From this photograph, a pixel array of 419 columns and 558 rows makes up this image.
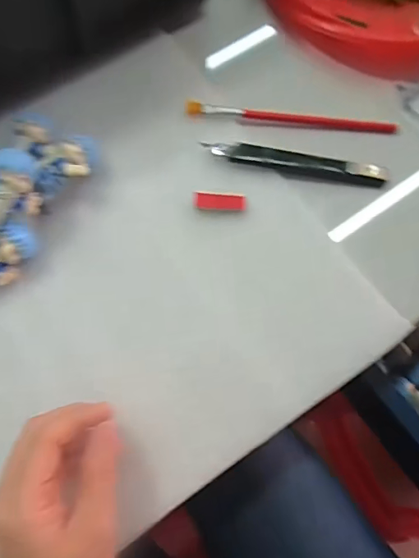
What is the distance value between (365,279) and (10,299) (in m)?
0.249

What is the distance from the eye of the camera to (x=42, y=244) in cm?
33.4

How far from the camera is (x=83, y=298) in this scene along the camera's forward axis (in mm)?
328

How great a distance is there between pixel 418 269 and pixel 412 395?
213 millimetres

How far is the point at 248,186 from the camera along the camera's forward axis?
1.148 ft

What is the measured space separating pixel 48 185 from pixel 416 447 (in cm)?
40.9

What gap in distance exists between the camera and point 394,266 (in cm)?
33.7

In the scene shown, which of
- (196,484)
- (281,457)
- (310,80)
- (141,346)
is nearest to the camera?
(196,484)

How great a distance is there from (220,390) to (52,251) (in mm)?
153

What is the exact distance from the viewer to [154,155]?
356 millimetres

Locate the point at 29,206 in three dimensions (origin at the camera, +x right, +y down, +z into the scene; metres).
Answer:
(-0.123, -0.050, 0.322)

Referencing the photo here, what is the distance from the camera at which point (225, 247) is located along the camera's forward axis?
0.341 m

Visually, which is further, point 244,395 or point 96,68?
point 96,68

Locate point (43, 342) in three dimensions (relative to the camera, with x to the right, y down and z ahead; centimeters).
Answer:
(-11.3, 4.3, 31.7)

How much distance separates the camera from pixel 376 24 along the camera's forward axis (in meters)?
0.419

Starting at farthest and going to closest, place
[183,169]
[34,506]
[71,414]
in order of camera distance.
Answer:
[183,169] > [71,414] > [34,506]

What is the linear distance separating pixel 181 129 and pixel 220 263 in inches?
4.39

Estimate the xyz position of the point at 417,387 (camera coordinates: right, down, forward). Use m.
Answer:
(0.226, 0.118, 0.509)

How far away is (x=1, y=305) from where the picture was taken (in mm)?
323

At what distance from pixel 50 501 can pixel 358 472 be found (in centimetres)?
76.9

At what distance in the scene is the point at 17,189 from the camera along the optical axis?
30.7cm

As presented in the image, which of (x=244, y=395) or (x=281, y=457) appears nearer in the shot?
(x=244, y=395)

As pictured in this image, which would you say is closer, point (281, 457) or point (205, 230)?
point (205, 230)
